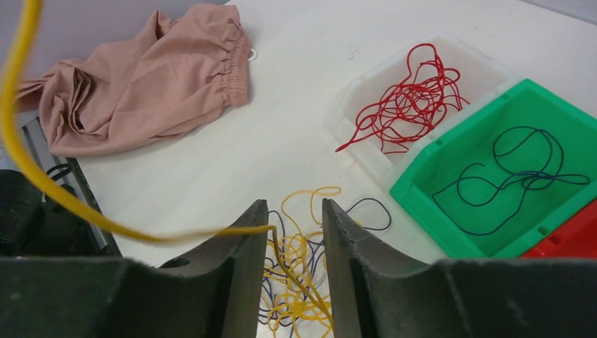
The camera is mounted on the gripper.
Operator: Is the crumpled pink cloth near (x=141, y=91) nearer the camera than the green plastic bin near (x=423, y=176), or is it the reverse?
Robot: The green plastic bin
